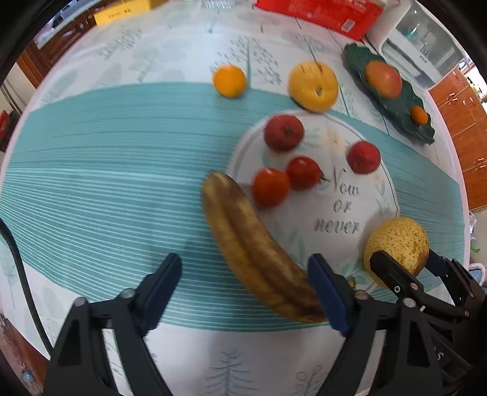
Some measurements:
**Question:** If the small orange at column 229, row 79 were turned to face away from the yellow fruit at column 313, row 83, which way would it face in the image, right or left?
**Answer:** left

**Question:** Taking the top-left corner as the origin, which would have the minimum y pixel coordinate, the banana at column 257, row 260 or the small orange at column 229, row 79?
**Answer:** the small orange

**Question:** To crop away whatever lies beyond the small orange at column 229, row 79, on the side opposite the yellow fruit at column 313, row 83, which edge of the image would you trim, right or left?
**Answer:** left

